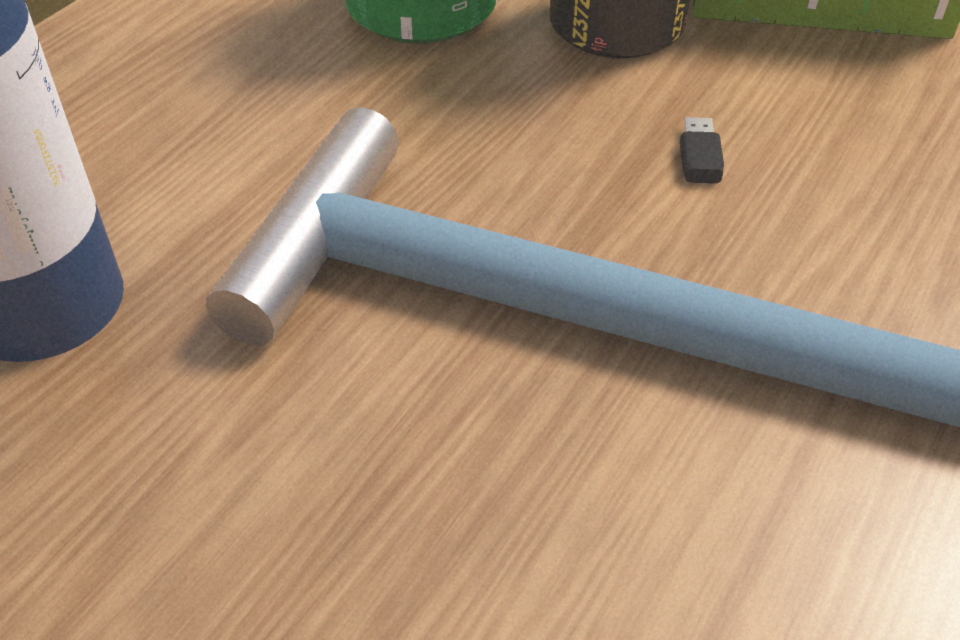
How much deeper does the USB stick at <701, 151> sit in the image than the hammer at <554, 286>? Say it as you would aloud.
Seven centimetres.
Estimate the true distance between the USB stick at <701, 151> and the hammer at <554, 286>. Say it as you would aloud.
Eleven centimetres.
What depth does the camera see pixel <779, 503> at? Say it as you would aloud.
Thirty-four centimetres.
distance from camera to pixel <955, 229>? Say it as you would aloud.
Forty-two centimetres.
If you stretched a string from pixel <586, 335> straight to pixel <955, 229>, how long would it be? Say it as you would aloud.
Sixteen centimetres.
Guess how far pixel <586, 335> is from the lens. Say it as you would aloud.
Thirty-nine centimetres.
how about pixel <502, 519>, is it farther than 80 centimetres from the camera
Return a boolean.
False
Is pixel <310, 520> less than 20 centimetres away from where the picture was taken? Return a boolean.
False
